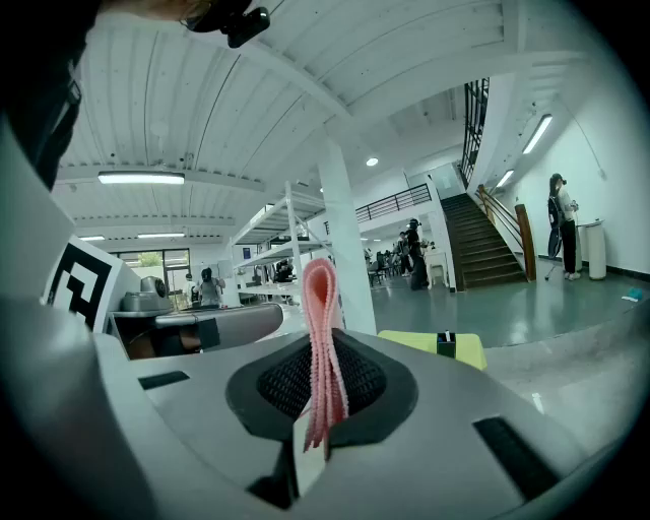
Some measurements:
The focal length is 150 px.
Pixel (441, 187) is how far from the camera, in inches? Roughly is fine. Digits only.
179
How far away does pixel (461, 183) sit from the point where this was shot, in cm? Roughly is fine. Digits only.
399
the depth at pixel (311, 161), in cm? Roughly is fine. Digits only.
201
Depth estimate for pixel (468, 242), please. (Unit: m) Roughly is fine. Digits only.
2.79
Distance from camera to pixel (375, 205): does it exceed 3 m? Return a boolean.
true
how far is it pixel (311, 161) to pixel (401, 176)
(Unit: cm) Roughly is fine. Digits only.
497
